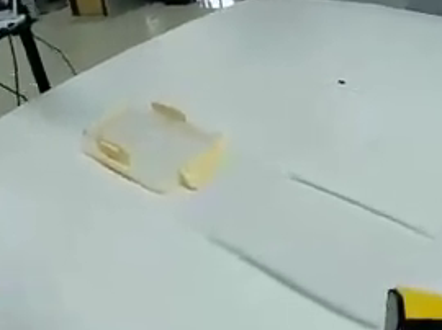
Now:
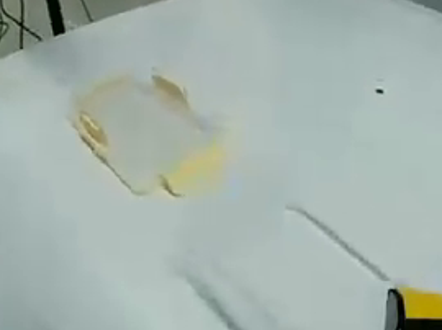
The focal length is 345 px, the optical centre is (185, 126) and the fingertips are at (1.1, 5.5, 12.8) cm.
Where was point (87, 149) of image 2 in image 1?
[105, 169]
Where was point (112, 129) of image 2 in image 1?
[127, 151]
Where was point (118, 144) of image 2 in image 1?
[135, 160]
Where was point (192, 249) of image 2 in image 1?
[216, 223]
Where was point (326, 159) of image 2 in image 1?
[313, 140]
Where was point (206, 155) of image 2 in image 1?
[210, 155]
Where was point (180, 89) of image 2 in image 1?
[178, 109]
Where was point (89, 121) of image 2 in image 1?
[108, 146]
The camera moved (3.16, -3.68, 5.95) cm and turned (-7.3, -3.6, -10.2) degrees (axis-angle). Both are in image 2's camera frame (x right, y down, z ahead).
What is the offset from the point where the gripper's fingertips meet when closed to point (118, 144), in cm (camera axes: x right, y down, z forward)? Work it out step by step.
Match in image 1: (135, 160)
Lens distortion: small
With the camera's turn undone = (135, 160) rotated by (7.3, 3.6, 10.2) degrees = (156, 109)
Parallax in x = 156 - 118 = 38 px
Pixels from centre = 156 - 185 = -29 px
Depth = (focal length * move right - pixels from centre * move ahead) / parallax = (345 * 3.16 - (-29) * 5.95) / 38 = (1090.2 - (-172.55)) / 38 = 1262.75 / 38 = 33.2 cm
Right of the camera ≈ -6.6 cm
Down from the camera ≈ 1.7 cm
Offset = (right, down, depth) - fingertips = (-6.6, 1.7, 33.2) - (1.1, 5.5, 12.8) = (-7.7, -3.8, 20.4) cm
Between the fingers? no
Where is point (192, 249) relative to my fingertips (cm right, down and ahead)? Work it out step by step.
Match in image 1: (216, 223)
Lens distortion: small
With the camera's turn undone = (216, 223) rotated by (7.3, 3.6, 10.2) degrees = (223, 183)
Parallax in y = 183 - 249 = -66 px
Pixels from centre = 183 - 126 = 57 px
Depth = (focal length * move down - pixels from centre * move ahead) / parallax = (345 * (-3.68) - 57 * 5.95) / (-66) = (-1269.6 - 339.15) / (-66) = -1608.75 / (-66) = 24.4 cm
Right of the camera ≈ 0.5 cm
Down from the camera ≈ 9.1 cm
Offset = (right, down, depth) - fingertips = (0.5, 9.1, 24.4) - (1.1, 5.5, 12.8) = (-0.6, 3.6, 11.6) cm
Between the fingers? no
